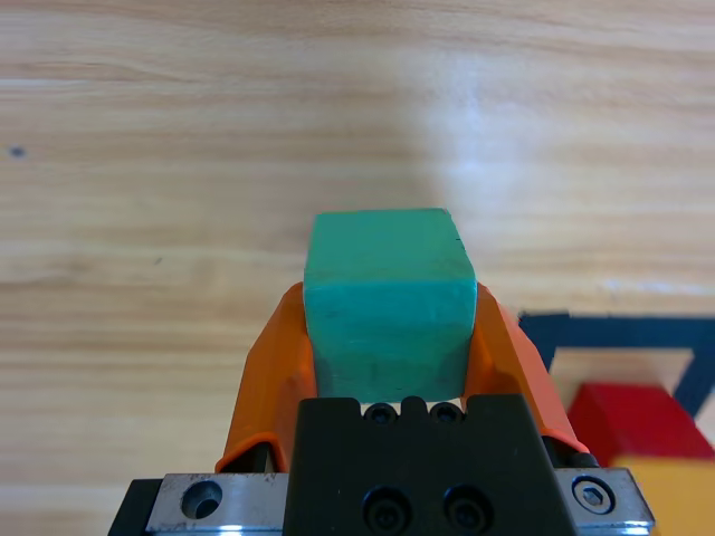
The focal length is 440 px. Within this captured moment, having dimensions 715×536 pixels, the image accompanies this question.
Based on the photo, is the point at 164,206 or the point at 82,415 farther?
the point at 82,415

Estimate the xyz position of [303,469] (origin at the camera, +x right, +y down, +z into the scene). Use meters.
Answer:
(-0.008, 0.031, 0.068)

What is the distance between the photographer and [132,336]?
0.633 feet

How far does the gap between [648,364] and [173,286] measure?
213 mm

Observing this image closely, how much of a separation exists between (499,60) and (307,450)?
12.6 centimetres

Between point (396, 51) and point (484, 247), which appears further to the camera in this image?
point (484, 247)

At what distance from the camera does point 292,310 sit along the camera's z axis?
0.120m

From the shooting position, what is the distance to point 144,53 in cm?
13.5

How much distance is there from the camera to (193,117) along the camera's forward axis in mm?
145

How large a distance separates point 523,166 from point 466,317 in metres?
0.073

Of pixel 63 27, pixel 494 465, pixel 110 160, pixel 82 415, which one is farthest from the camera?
pixel 82 415

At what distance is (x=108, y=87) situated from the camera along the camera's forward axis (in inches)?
5.53

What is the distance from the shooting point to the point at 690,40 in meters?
0.132

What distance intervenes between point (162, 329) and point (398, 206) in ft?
0.379

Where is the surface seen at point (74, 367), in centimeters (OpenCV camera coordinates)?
(-13.2, 4.5, 20.3)

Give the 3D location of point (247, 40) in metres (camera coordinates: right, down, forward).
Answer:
(-0.033, -0.070, 0.133)

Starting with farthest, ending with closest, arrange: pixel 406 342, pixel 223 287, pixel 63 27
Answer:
1. pixel 223 287
2. pixel 63 27
3. pixel 406 342

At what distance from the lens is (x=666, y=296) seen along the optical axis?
18.0cm

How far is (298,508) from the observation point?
0.062 metres

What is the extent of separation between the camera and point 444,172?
0.154 m

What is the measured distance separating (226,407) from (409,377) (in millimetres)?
131

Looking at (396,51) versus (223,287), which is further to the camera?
(223,287)
